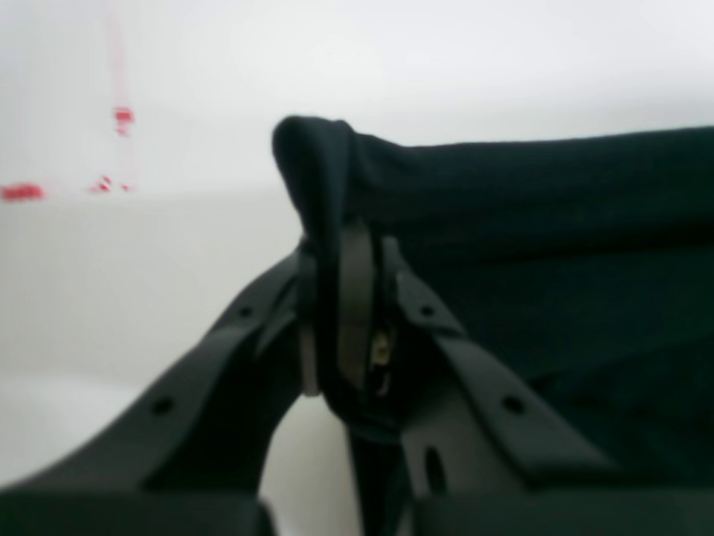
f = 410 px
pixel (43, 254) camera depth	21 cm
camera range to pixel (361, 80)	22 cm
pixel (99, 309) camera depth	21 cm
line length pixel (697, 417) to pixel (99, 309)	31 cm
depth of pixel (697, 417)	20 cm
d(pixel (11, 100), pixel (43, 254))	9 cm
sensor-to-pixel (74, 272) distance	21 cm
